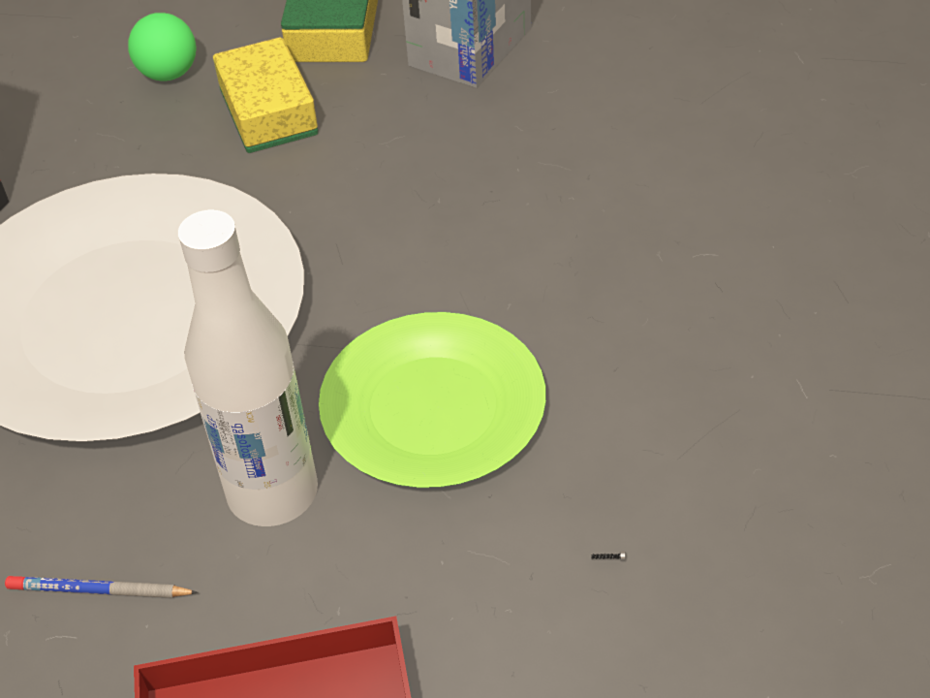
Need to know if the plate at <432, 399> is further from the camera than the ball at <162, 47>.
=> no
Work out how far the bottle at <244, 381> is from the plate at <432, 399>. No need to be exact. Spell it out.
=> one hundred ninety-two millimetres
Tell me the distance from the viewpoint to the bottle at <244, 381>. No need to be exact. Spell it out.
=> seven hundred eighty-five millimetres
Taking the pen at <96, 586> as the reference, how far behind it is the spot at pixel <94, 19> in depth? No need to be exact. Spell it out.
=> four hundred fifteen millimetres
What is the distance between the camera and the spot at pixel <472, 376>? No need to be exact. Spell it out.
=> nine hundred fifty-nine millimetres
